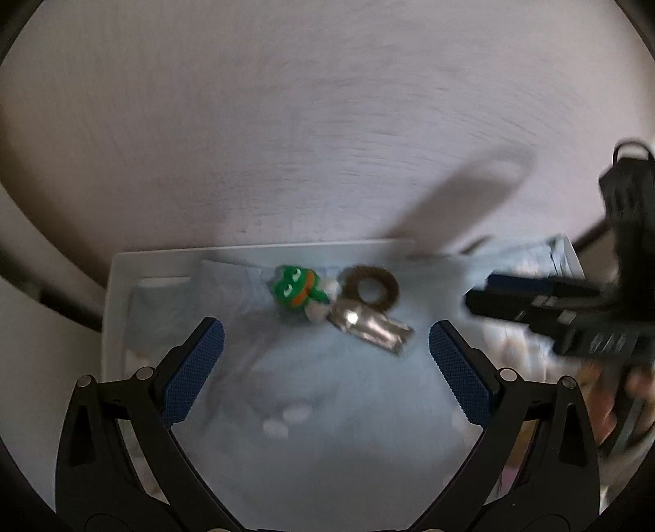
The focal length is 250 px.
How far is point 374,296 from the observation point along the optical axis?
0.715 feet

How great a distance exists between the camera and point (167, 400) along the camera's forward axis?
0.054 m

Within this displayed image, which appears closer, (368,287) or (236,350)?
(236,350)

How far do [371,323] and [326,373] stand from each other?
56mm

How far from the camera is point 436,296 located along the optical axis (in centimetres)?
22.9

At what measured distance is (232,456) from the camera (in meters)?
0.132

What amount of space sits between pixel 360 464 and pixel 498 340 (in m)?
0.195

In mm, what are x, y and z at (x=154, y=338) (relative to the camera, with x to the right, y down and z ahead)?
(-138, 65, 156)

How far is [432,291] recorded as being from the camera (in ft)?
0.754

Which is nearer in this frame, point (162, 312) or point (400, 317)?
point (162, 312)

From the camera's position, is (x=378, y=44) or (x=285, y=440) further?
(x=285, y=440)

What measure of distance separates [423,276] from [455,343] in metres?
0.161

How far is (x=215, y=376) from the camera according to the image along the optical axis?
158 millimetres

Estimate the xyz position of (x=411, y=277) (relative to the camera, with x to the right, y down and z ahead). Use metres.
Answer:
(0.080, 0.020, 0.234)

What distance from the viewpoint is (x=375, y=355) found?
0.636 feet

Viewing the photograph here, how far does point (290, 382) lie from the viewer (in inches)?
6.71

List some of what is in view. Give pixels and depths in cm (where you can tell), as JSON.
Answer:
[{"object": "foil packet", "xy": [371, 329], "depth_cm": 20.3}, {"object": "white bin", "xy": [109, 294]}, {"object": "green frog toy", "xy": [296, 288]}, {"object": "brown ring", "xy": [371, 285]}, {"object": "pale table", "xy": [286, 143]}, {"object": "pale blue cloth", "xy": [328, 389], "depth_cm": 17.4}]

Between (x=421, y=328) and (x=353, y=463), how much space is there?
134 millimetres
